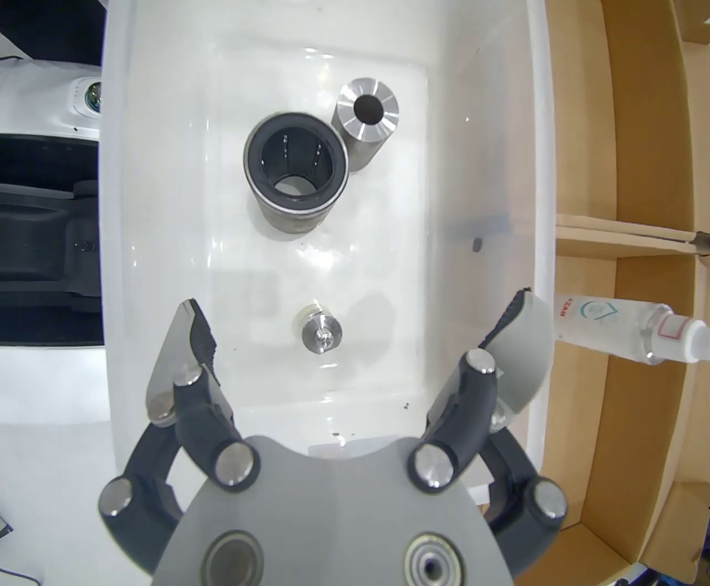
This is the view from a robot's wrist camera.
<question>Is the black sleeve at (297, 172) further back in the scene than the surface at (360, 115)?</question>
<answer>Yep.</answer>
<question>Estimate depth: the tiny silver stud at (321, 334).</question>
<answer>15.9 cm.</answer>
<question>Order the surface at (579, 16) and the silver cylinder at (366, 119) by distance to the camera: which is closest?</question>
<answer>The silver cylinder at (366, 119).</answer>
